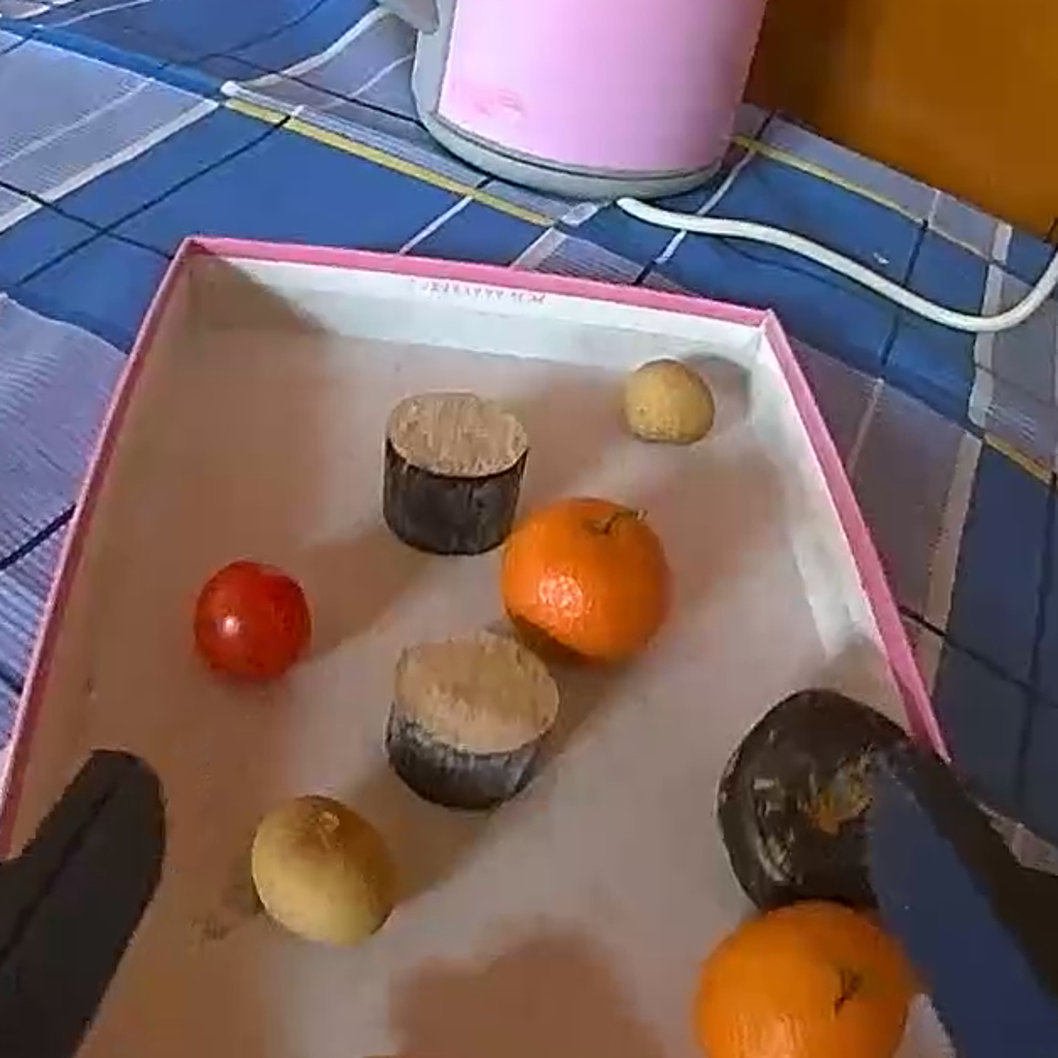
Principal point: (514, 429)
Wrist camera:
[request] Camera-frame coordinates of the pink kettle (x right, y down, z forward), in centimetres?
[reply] (2.6, -17.2, 35.8)
